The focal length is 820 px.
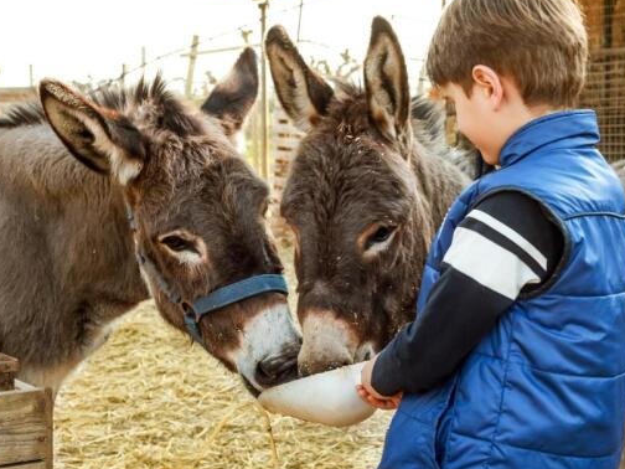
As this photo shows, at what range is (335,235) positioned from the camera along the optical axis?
2308mm

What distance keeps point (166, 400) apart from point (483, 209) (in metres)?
4.26

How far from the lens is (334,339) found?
2.18 m

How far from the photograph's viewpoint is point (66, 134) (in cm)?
260

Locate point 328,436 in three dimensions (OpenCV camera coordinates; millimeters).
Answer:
(88, 1139, 4619)

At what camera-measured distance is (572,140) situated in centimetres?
161

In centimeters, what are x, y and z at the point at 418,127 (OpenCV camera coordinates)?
(39, -40, 302)

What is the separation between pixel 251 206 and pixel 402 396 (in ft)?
3.58

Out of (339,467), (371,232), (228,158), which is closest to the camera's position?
(371,232)

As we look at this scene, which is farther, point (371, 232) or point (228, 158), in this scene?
point (228, 158)

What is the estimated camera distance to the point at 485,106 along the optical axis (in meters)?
1.65

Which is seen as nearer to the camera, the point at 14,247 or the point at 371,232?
the point at 371,232

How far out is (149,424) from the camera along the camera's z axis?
16.2 feet

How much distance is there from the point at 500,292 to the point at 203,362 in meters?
5.01

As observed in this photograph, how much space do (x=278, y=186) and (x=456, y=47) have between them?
10.3 metres

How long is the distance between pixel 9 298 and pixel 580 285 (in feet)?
6.93

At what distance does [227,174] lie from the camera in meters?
2.67

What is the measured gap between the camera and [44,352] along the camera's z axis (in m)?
2.94

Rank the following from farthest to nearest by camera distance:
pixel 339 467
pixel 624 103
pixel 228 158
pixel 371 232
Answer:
pixel 624 103, pixel 339 467, pixel 228 158, pixel 371 232

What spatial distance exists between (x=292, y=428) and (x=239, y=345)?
2343 mm

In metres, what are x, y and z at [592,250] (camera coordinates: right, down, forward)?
(0.52, 0.03, 1.49)

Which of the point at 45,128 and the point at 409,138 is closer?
the point at 409,138

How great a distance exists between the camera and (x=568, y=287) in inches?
58.3
